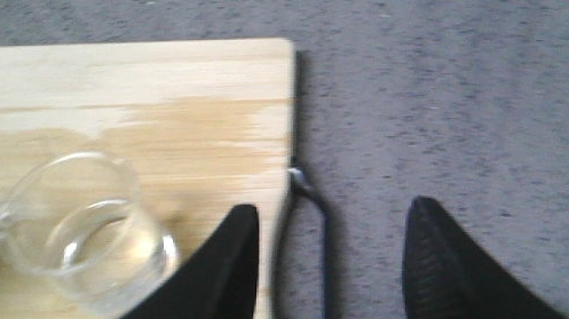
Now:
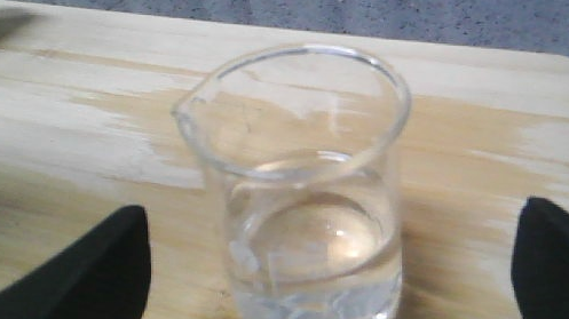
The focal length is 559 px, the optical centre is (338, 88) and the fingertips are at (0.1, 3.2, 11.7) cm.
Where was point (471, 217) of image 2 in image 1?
[219, 196]
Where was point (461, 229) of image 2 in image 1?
[213, 206]
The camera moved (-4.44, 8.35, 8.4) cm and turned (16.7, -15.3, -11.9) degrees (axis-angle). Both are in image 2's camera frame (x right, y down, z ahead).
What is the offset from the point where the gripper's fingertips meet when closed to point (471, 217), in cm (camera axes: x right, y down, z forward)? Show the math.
In image 1: (219, 196)
Lens distortion: small
Without the rotation = (219, 196) rotated by (-16.7, 15.3, 11.9) degrees = (327, 360)
Shift in x = 327 - 471 = -144 px
Pixels from centre = 327 - 338 = -11 px
Depth = (focal length × move right - pixels from centre × move ahead) / shift = (559 × (-4.44) - (-11) × 8.4) / (-144) = (-2481.96 - (-92.4)) / (-144) = -2389.56 / (-144) = 16.6 cm
Right of the camera = (x - centre x) × depth / focal length = (471 - 338) × 16.6 / 559 = 3.9 cm
Down from the camera = (y - centre y) × depth / focal length = (217 - 88) × 16.6 / 559 = 3.8 cm
Offset = (right, down, depth) - fingertips = (3.9, 3.8, 16.6) - (0.1, 3.2, 11.7) = (3.8, 0.6, 4.9) cm
Between the fingers? no
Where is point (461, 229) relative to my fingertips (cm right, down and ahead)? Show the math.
In image 1: (213, 206)
Lens distortion: small
Without the rotation = (213, 206) rotated by (-16.7, 15.3, 11.9) degrees = (318, 370)
Shift in x = 318 - 461 = -143 px
Pixels from centre = 318 - 338 = -20 px
Depth = (focal length × move right - pixels from centre × move ahead) / shift = (559 × (-4.44) - (-20) × 8.4) / (-143) = (-2481.96 - (-168)) / (-143) = -2313.96 / (-143) = 16.2 cm
Right of the camera = (x - centre x) × depth / focal length = (461 - 338) × 16.2 / 559 = 3.6 cm
Down from the camera = (y - centre y) × depth / focal length = (229 - 88) × 16.2 / 559 = 4.1 cm
Offset = (right, down, depth) - fingertips = (3.6, 4.1, 16.2) - (0.1, 3.2, 11.7) = (3.5, 0.9, 4.5) cm
Between the fingers? no
